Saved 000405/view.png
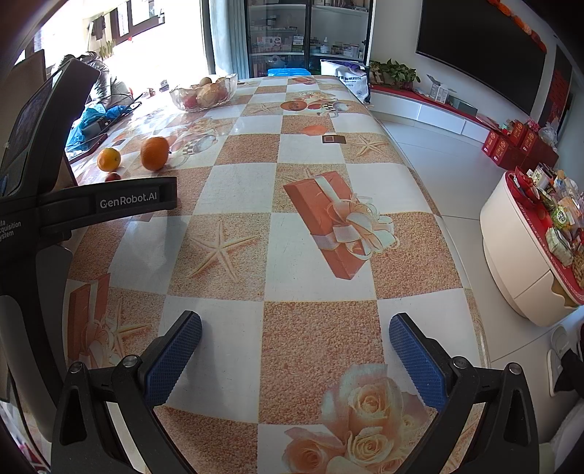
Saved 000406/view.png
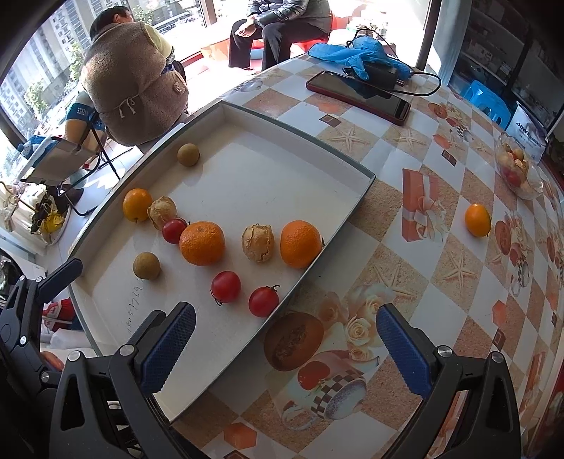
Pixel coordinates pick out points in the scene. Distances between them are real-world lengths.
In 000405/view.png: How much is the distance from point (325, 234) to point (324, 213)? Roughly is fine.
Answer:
About 0.02 metres, straight-line.
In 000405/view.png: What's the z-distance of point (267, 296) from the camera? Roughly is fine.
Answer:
It's roughly 0.12 metres from the lens.
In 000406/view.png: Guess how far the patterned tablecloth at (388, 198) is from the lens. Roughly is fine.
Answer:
Maybe 0.20 metres.
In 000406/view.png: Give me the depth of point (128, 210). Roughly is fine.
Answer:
The camera is 0.18 metres from point (128, 210).
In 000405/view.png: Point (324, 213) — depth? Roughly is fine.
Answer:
Somewhere near 0.16 metres.
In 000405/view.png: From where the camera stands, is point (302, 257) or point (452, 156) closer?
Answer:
Point (302, 257) is the nearer one.
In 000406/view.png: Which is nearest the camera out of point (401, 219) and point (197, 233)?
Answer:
Point (197, 233) is closest.
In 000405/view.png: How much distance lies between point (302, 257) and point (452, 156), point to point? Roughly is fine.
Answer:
Estimated: 1.86 metres.
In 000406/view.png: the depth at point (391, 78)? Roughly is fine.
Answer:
0.25 metres from the camera.
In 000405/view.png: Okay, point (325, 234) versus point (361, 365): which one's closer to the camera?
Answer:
Point (361, 365), it seems.
